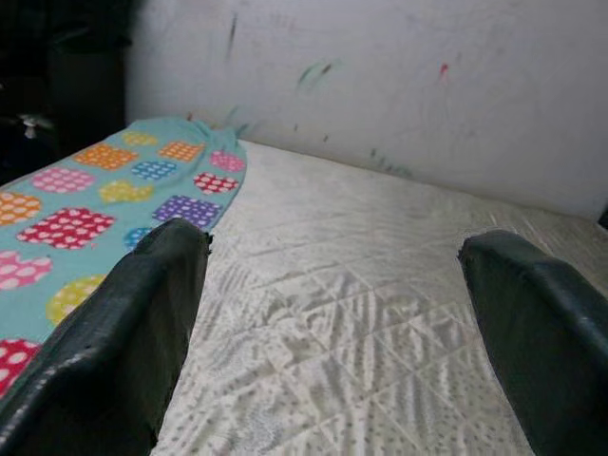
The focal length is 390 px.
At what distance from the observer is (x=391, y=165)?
1429 mm

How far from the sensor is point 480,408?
58.3cm

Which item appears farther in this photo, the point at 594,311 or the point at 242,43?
the point at 242,43

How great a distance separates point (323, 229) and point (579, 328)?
2.978ft

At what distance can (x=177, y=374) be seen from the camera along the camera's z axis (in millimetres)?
84

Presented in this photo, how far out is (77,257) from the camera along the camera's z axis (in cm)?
70.4

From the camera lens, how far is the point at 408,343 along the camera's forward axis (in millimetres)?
674

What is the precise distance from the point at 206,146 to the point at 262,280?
0.67 m

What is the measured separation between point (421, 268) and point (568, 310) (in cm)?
87.1

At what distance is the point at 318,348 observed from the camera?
627 millimetres

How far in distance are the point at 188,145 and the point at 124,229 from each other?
1.656 ft

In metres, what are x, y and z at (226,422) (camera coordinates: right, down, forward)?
(-0.099, 0.254, 0.490)

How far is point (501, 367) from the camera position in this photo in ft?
0.28

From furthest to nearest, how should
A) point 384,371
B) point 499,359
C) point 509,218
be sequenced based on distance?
point 509,218, point 384,371, point 499,359

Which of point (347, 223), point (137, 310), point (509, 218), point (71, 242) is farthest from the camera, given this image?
point (509, 218)

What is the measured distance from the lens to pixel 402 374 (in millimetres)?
610

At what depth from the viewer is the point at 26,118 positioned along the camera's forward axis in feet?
3.85

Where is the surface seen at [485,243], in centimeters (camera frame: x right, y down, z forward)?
(4.4, 0.5, 9.3)

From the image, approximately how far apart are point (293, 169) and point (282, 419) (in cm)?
88.4

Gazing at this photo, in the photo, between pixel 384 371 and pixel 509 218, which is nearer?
pixel 384 371

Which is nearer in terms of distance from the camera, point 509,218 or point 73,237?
point 73,237

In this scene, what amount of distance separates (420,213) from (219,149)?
66.8 centimetres

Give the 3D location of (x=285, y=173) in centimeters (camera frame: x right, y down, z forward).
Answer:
(-6.1, -15.8, 124.1)
